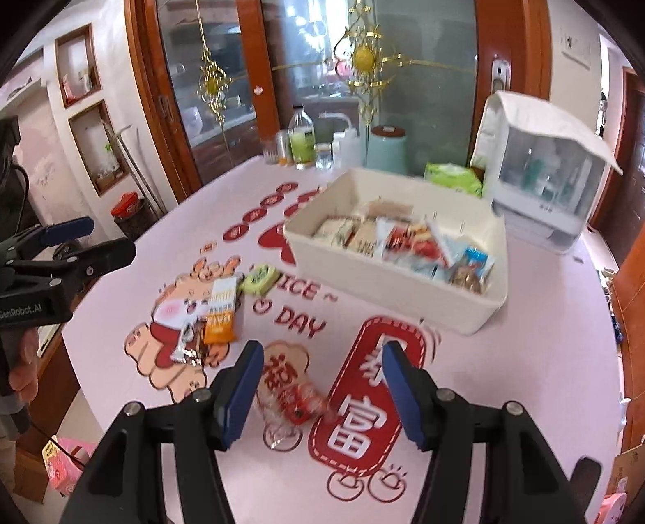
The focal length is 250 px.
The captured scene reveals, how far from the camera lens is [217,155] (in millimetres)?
1193

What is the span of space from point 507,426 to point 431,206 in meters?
0.448

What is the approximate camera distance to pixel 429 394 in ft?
0.247

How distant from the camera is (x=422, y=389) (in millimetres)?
78

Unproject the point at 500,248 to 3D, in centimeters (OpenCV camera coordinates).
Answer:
(26.7, -2.6, 30.8)

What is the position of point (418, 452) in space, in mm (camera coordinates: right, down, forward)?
(104, 202, 197)

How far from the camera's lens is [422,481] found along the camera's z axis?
172mm

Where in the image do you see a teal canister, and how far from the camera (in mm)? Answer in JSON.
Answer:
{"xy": [388, 149], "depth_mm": 542}

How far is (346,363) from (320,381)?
0.039m

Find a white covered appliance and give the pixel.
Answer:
[544,169]

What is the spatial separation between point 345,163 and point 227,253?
38.7 centimetres

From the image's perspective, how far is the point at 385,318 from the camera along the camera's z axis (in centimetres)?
32.9

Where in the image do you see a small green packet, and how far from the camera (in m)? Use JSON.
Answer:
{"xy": [260, 278], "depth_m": 0.381}

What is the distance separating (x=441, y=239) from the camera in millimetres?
321

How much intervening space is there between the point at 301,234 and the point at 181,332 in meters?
0.240

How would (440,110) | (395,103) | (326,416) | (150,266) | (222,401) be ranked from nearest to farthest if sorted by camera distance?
(222,401) < (326,416) < (150,266) < (440,110) < (395,103)

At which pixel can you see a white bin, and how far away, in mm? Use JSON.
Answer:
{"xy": [404, 289], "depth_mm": 295}

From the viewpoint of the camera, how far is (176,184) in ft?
4.042

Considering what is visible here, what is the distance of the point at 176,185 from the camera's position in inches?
48.95

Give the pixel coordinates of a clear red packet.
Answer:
(295, 402)

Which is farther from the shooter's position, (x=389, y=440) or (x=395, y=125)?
(x=395, y=125)

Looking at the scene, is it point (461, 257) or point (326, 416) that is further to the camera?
point (461, 257)

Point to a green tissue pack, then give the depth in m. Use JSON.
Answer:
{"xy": [453, 178], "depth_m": 0.491}
